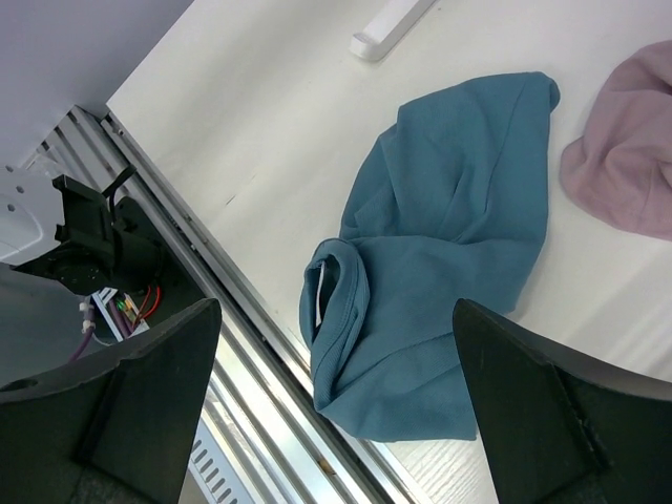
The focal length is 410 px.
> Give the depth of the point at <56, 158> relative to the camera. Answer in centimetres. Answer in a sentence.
The depth is 58.8 cm.
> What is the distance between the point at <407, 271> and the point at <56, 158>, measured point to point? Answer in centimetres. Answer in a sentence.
It's about 55.7 cm.
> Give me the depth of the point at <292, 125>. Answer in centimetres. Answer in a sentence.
The point at <292, 125> sits about 45.7 cm away.
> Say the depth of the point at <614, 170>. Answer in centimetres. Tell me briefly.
Maybe 32.1 cm.
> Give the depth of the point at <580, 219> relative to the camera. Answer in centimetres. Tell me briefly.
About 33.4 cm.
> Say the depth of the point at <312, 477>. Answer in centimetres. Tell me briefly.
Estimated at 35.8 cm.
